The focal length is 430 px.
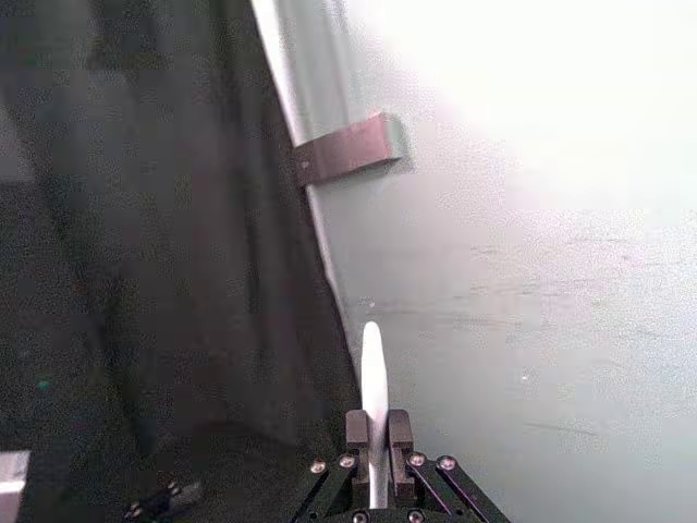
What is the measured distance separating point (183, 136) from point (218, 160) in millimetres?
84

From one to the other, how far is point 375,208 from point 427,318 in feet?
0.838

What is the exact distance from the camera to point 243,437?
87.9 cm

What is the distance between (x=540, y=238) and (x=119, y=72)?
837mm

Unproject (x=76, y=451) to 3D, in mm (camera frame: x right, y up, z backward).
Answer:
(-513, -358, -804)

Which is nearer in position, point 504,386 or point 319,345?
point 504,386

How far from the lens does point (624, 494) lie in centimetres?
71.2

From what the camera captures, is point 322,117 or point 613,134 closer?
point 613,134

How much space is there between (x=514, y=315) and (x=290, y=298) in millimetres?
500

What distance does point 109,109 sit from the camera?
2.677 feet

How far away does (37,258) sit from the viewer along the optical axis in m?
0.754

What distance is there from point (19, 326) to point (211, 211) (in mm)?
403

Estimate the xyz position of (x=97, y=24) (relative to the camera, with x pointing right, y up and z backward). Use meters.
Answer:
(-0.473, 0.450, -0.803)

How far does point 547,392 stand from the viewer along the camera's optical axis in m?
0.758

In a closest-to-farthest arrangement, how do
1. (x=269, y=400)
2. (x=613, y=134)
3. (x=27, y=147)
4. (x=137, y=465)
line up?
(x=613, y=134) < (x=27, y=147) < (x=137, y=465) < (x=269, y=400)

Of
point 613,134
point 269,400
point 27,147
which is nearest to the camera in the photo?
point 613,134

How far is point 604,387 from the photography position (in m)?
0.692

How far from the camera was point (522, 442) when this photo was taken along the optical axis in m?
0.813

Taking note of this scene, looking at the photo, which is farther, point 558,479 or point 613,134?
point 558,479

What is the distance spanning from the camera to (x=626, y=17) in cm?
55.8

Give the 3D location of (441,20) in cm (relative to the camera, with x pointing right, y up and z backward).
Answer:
(15.7, 40.6, -71.3)

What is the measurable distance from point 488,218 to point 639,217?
0.735 ft

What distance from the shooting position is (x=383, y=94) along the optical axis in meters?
0.824
